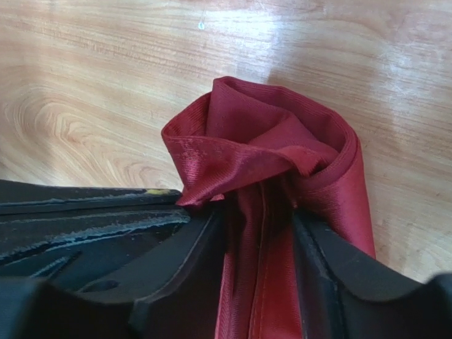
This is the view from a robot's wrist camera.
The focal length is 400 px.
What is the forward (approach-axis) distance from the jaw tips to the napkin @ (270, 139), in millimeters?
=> 6 mm
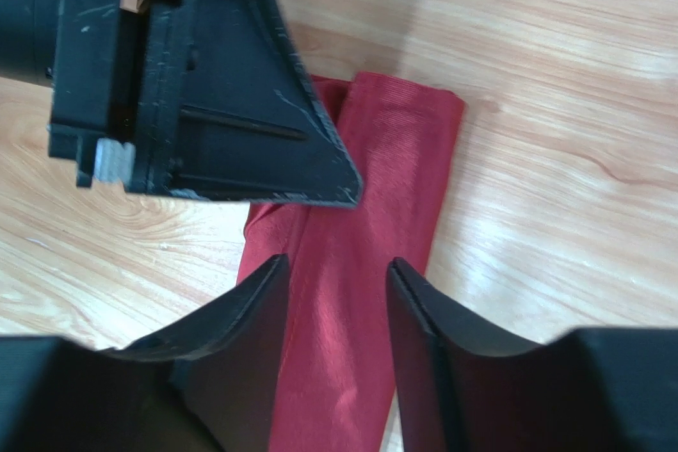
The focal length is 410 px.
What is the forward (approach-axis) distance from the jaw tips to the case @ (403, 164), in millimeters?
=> 50 mm
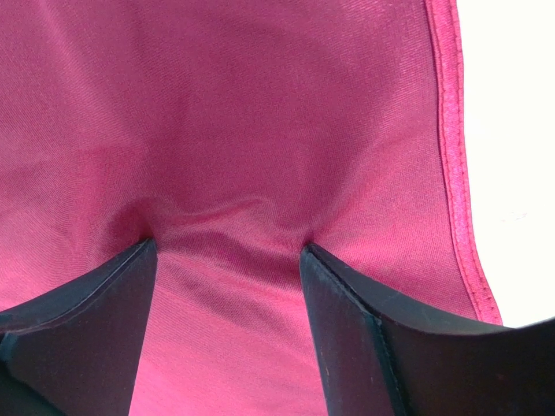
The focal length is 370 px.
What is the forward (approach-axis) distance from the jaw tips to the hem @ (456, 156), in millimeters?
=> 12 mm
